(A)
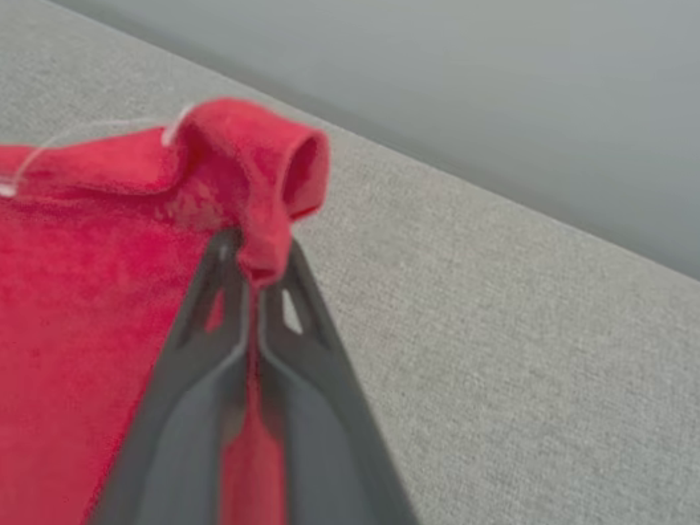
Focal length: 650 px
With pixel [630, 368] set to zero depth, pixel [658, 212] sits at 23.5 cm.
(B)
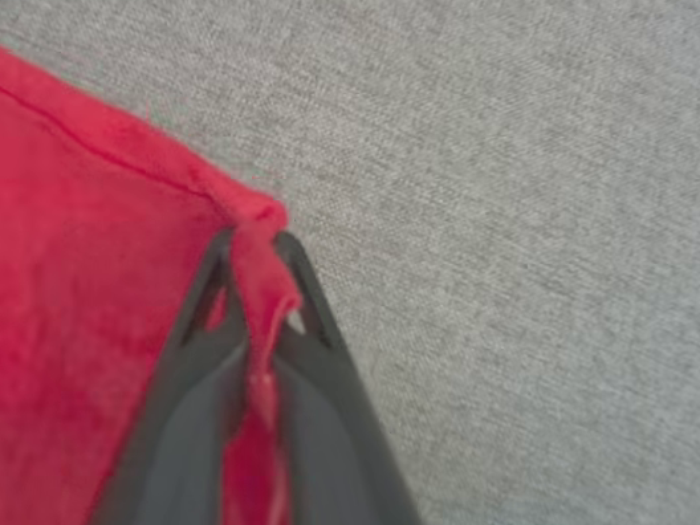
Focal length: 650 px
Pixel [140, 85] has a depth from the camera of 13.4 cm.
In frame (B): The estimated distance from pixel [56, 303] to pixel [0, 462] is 3.2 cm.
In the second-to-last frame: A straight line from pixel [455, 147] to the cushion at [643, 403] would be 31.9 cm long.
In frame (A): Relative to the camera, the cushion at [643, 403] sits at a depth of 32.2 cm.
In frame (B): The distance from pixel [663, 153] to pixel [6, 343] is 15.3 cm.
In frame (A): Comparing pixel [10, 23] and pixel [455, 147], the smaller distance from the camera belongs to pixel [10, 23].
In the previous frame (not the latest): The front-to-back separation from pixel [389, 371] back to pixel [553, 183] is 28.8 cm.
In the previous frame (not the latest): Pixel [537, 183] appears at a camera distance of 59.0 cm.
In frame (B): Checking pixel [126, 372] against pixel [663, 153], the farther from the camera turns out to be pixel [663, 153].
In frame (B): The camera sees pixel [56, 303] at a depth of 12.5 cm.
